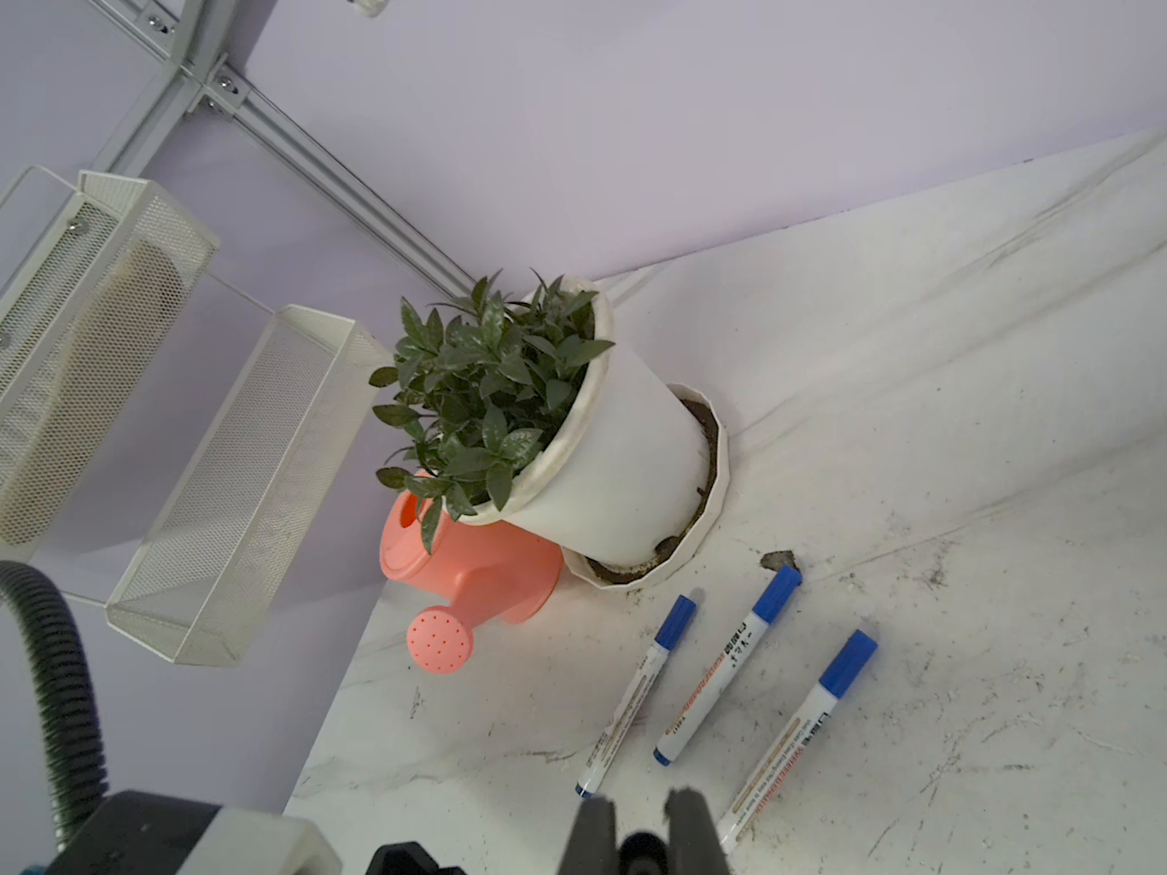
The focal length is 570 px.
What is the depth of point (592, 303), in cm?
34.5
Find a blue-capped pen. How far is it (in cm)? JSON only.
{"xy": [684, 609], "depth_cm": 38.3}
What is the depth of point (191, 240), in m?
0.482
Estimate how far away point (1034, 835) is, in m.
0.237
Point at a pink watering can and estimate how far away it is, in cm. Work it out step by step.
Position in the image: (490, 570)
Endpoints: (384, 572), (531, 616)
Size in pixels = √((531 - 384)² + (616 - 572)²) = 153 px
Physical size ≈ 12.1 cm
Distance from the camera = focal length · physical size / size in pixels = 570 · 12.1 / 153 = 45.1 cm
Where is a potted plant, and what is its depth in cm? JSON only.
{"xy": [558, 442], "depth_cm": 31.0}
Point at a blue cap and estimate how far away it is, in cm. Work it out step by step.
Position in the image: (848, 663)
Endpoints: (829, 690), (868, 636)
Size in pixels = √((868 - 829)² + (690 - 636)²) = 67 px
Physical size ≈ 3.3 cm
Distance from the camera = focal length · physical size / size in pixels = 570 · 3.3 / 67 = 28.1 cm
